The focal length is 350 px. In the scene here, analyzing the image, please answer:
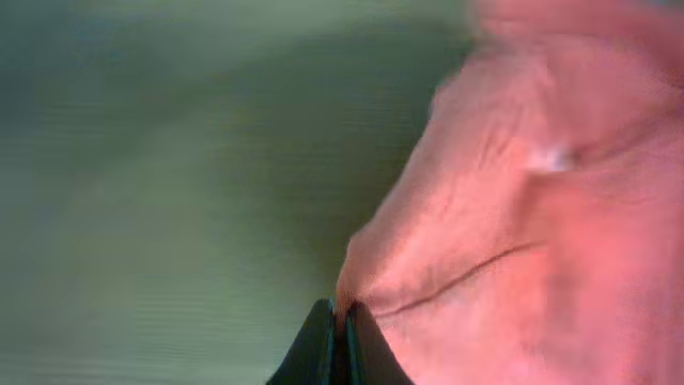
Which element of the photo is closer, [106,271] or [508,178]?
[106,271]

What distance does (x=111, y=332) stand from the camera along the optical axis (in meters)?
0.227

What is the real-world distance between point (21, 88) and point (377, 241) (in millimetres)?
271

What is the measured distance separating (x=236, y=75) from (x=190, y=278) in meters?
0.149

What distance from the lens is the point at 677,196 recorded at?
0.258 meters

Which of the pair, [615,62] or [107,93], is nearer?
[107,93]

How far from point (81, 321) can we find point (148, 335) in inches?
1.71

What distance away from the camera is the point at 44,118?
239mm

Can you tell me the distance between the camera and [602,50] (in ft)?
0.881

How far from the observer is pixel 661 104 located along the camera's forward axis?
0.268 meters

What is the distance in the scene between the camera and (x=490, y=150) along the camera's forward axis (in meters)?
0.254

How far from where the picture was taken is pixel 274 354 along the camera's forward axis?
23.6 cm

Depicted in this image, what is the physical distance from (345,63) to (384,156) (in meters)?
0.078

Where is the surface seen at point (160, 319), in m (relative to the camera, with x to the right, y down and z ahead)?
(-0.120, 0.086, 0.231)

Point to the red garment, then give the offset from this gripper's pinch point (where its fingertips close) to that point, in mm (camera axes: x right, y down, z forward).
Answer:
(513, 214), offset (130, -18, 163)

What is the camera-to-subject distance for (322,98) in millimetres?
261

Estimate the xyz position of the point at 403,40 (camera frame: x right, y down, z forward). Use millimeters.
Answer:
(51, -120, 274)

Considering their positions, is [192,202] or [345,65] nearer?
[192,202]
